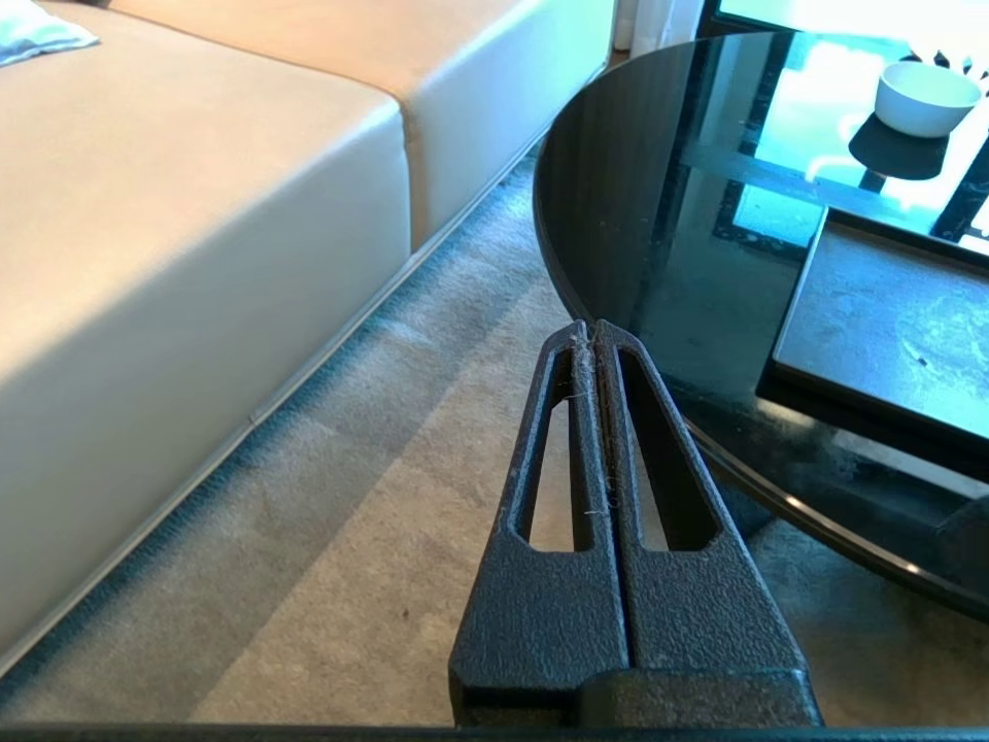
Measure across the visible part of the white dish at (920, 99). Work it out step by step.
Real size ≈ 10.3 cm
Endpoints: (878, 89), (968, 111)
Apparent size = √((968 − 878)² + (111 − 89)²) = 93 px
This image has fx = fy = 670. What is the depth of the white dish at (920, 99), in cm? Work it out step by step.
Distance from the camera = focal length × real size ÷ apparent size = 670 × 10.3 ÷ 93 = 74.2 cm
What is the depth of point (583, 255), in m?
0.603
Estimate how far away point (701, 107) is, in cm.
81.8
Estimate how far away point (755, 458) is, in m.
0.458
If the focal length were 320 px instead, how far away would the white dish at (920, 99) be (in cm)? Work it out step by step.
Distance from the camera = focal length × real size ÷ apparent size = 320 × 10.3 ÷ 93 = 35.4 cm
